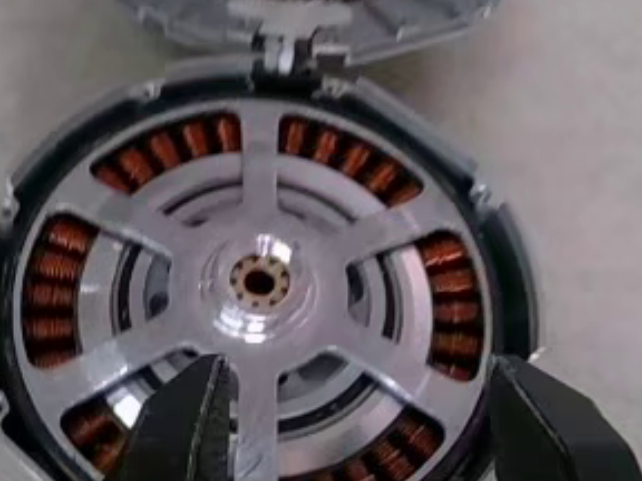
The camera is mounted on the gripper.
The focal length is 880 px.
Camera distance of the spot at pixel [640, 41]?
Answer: approx. 22.2 cm
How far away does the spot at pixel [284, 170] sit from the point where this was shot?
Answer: approx. 14.8 cm
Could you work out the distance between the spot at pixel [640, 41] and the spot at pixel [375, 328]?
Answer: approx. 13.3 cm
